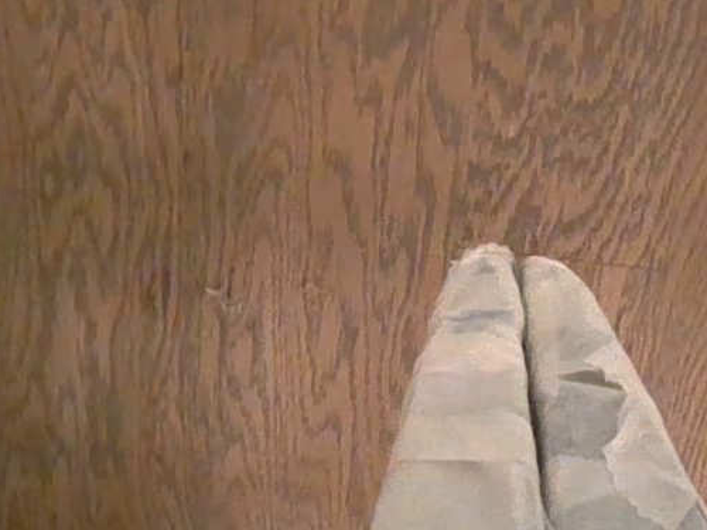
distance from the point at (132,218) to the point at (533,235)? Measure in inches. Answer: A string stretched from the point at (132,218) to the point at (533,235) would measure 10.1 inches.
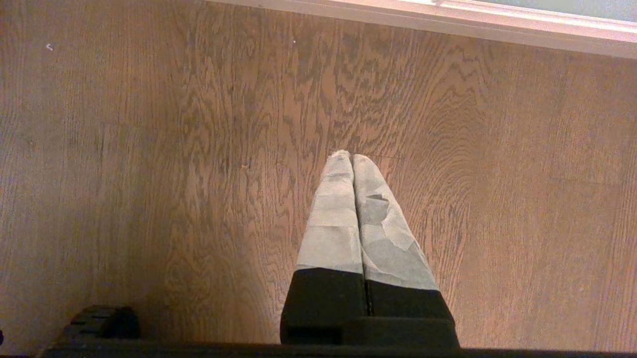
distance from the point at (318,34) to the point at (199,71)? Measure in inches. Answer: A string stretched from the point at (318,34) to the point at (199,71) would measure 8.7 inches.
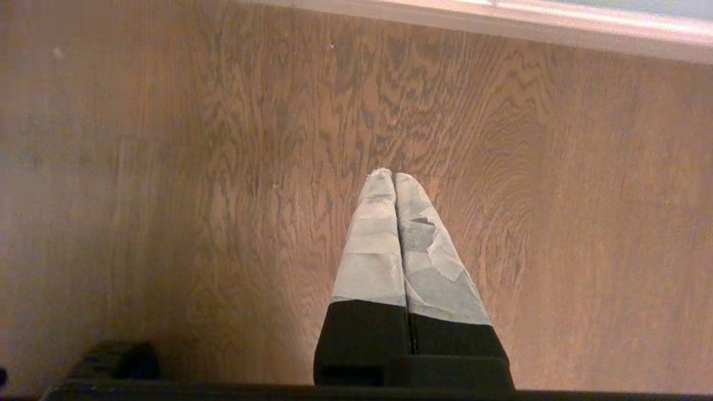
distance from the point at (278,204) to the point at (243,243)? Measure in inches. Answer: A string stretched from the point at (278,204) to the point at (243,243) would measure 3.5 inches.
